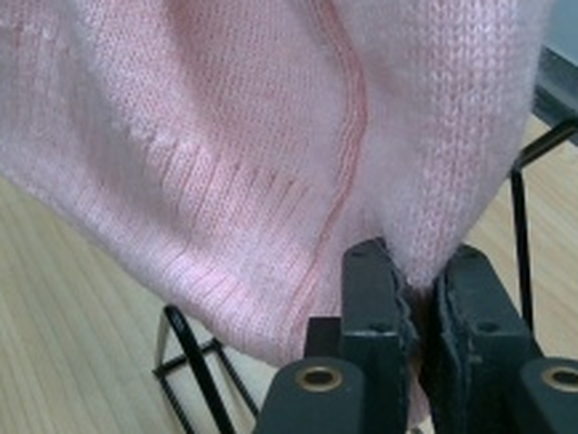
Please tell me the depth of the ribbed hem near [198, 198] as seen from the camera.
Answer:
Roughly 15.1 cm from the viewpoint.
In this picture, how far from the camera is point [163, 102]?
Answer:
Estimated at 14.5 cm.
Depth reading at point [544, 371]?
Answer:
Roughly 6.6 cm from the viewpoint.
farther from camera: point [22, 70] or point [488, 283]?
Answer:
Point [22, 70] is farther.
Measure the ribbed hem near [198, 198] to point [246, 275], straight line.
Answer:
Estimated: 2.3 cm.
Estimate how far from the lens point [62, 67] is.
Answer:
It's 15.2 cm away.
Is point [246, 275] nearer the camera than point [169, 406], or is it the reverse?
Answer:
Point [246, 275], I think.
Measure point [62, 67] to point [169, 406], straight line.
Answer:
approx 19.5 cm
